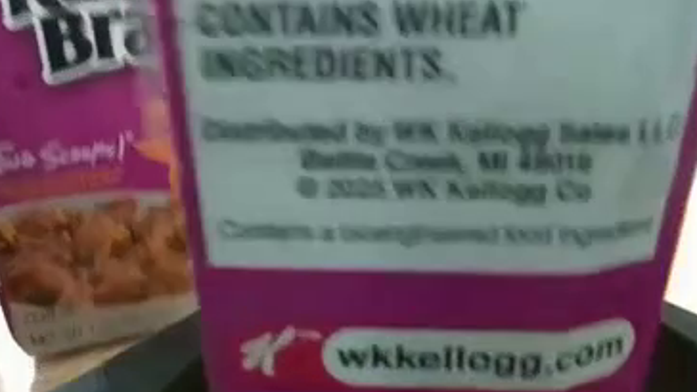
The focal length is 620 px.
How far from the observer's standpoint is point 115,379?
0.07 m

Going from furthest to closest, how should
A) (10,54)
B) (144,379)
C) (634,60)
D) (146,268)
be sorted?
(146,268) > (10,54) > (144,379) > (634,60)

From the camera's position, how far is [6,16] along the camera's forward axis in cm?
13.6

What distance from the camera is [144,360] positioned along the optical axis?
76 millimetres

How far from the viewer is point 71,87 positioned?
145 millimetres

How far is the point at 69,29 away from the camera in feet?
0.46

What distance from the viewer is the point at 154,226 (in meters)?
0.16

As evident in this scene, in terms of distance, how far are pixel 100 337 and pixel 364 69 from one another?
0.478 ft

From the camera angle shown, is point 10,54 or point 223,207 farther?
point 10,54

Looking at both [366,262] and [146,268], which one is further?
[146,268]

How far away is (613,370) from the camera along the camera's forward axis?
0.06 metres

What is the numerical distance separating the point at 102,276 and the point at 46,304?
1.5 cm

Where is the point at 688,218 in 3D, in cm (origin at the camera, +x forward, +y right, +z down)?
(22.4, 12.8, 0.9)

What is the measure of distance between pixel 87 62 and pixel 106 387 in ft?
0.32

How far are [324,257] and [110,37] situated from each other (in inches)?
4.36

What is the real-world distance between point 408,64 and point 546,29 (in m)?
0.01

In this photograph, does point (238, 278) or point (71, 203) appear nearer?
point (238, 278)

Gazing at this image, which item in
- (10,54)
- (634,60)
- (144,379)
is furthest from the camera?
(10,54)

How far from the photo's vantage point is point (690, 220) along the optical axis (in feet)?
0.73

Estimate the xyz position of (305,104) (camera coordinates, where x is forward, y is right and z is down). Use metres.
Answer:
(0.050, -0.003, -0.007)

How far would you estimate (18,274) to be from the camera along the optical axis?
0.511ft

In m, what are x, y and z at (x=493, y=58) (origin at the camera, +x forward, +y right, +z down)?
(0.047, 0.011, -0.011)

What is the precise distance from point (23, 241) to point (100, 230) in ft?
0.06
